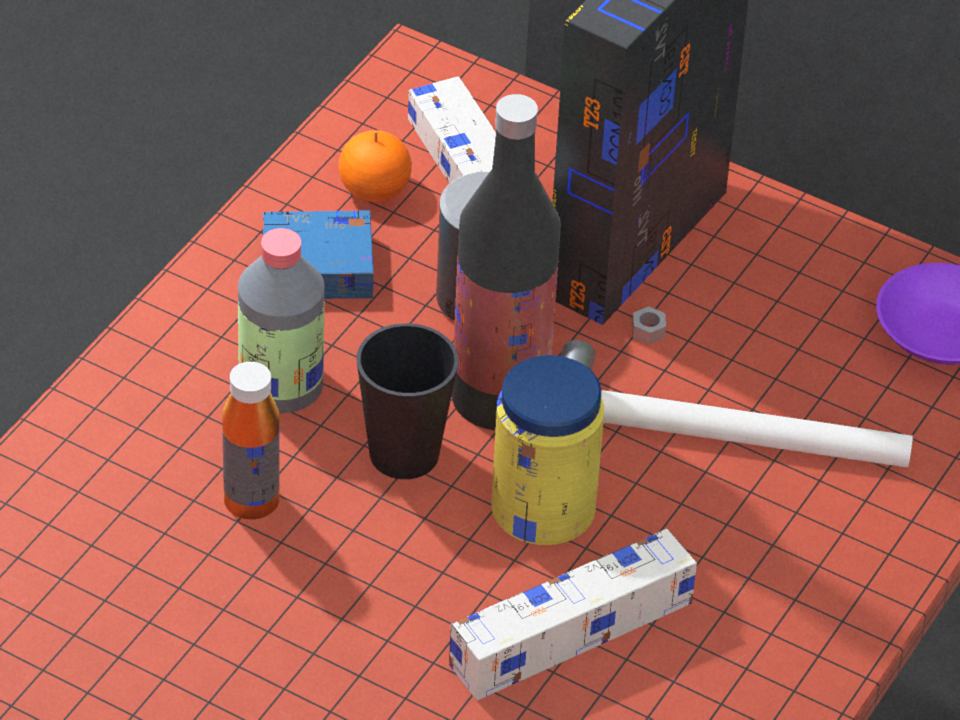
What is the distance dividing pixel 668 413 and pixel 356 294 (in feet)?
0.926

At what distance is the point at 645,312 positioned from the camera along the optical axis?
2.933 m

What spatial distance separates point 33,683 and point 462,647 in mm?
312

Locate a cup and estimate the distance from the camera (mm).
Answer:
(406, 396), 2733 mm

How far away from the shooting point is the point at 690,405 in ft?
9.338

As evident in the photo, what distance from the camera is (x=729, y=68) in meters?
2.934

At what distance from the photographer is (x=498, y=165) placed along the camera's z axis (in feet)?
8.835

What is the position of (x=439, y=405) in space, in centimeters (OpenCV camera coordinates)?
(-3.0, 3.4, 275.8)

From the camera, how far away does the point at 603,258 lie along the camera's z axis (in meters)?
2.889

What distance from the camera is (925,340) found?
115.58 inches

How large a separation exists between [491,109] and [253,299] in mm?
411

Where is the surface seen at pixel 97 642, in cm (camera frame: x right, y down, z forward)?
(-28.0, 20.7, 269.0)

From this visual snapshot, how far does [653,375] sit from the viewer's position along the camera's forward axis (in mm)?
2903

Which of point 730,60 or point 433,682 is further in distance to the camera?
point 730,60

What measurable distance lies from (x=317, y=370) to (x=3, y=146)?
1.296 m

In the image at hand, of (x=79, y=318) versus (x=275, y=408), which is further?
(x=79, y=318)

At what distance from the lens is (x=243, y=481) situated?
2751 mm

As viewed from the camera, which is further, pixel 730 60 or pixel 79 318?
pixel 79 318
